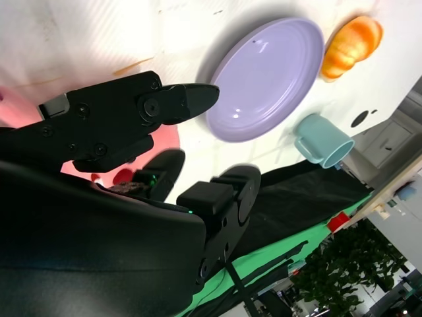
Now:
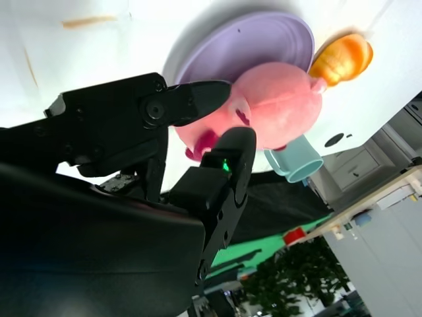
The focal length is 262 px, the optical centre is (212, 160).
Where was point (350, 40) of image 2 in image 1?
[357, 23]
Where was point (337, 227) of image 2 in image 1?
[381, 206]
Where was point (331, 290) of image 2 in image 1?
[388, 274]
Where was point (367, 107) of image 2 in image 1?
[387, 80]
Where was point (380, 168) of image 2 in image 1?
[413, 137]
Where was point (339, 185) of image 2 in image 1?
[373, 163]
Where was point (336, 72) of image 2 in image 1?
[350, 55]
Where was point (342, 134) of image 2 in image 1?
[367, 111]
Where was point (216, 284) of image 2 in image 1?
[269, 285]
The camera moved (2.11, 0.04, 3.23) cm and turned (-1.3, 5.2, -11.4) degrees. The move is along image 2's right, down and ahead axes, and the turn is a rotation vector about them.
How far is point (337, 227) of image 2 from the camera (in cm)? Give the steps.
Match in image 1: (381, 206)
Lens distortion: small
Without the rotation = (381, 206) rotated by (1.3, -5.2, 11.4) degrees = (338, 226)
Shift in x = 338 − 337 = 1 px, too small to triangulate
Estimated depth ≈ 232.5 cm
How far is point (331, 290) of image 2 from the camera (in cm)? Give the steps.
Match in image 1: (388, 274)
Lens distortion: small
Without the rotation = (388, 274) rotated by (1.3, -5.2, 11.4) degrees = (331, 290)
Shift in x = 331 − 331 = 0 px, too small to triangulate
Estimated depth ≈ 430.2 cm
